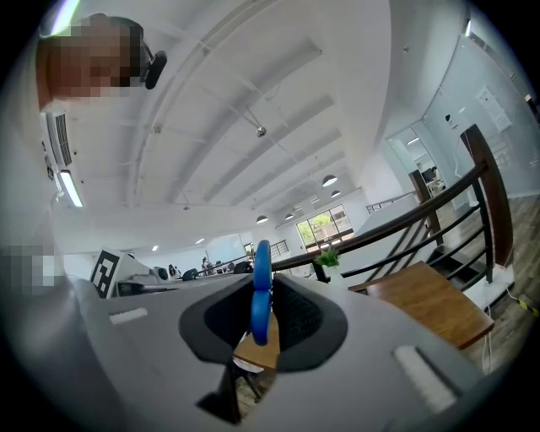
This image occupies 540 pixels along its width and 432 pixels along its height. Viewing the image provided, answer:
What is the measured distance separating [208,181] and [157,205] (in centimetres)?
208.9

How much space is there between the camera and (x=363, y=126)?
198.1 centimetres

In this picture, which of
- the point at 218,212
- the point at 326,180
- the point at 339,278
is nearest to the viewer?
the point at 339,278

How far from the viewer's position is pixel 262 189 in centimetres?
586.7

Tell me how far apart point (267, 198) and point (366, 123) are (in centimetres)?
526.4

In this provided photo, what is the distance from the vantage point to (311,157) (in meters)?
4.579

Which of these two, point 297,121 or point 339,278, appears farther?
point 297,121

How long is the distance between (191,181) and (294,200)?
5285 mm

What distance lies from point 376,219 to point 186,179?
15.251 ft

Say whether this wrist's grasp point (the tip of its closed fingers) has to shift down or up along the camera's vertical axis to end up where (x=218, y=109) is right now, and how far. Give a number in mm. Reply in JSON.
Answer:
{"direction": "up", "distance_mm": 2122}

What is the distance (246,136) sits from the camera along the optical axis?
9.979 feet

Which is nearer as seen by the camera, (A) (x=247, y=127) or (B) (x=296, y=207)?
(A) (x=247, y=127)

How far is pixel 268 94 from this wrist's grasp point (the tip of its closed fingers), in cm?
288.2

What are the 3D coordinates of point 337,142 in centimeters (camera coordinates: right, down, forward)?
(258.4, -263.5, 400.2)

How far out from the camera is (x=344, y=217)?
246.63 inches

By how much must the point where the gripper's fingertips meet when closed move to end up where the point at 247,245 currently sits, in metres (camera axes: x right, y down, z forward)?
(-0.945, 1.523, 6.296)

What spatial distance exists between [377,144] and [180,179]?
530.8 cm

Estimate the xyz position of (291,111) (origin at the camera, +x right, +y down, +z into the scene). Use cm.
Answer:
(62.9, -256.1, 269.0)

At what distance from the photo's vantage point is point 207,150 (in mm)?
2741

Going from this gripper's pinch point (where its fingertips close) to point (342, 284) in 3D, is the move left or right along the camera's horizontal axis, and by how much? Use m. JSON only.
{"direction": "right", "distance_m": 0.459}

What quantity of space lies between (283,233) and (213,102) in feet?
21.587

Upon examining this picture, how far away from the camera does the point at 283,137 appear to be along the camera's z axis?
3.260 metres

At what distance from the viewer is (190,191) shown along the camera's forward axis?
4250mm

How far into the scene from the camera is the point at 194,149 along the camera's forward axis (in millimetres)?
2733

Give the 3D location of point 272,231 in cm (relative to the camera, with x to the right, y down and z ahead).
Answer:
(36.8, 98.1, 715.7)

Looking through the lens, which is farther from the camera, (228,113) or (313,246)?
(313,246)

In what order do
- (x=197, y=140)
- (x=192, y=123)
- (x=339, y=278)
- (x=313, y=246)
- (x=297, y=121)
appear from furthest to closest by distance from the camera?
(x=313, y=246), (x=297, y=121), (x=197, y=140), (x=192, y=123), (x=339, y=278)
